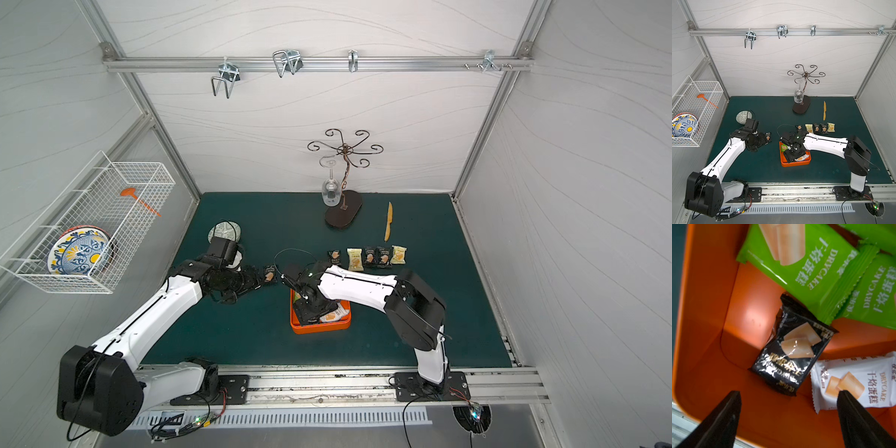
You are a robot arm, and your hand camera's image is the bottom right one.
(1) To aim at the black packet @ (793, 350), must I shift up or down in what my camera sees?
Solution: Up
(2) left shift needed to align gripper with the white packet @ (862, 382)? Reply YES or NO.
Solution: NO
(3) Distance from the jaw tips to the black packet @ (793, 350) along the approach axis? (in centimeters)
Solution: 2.8 centimeters
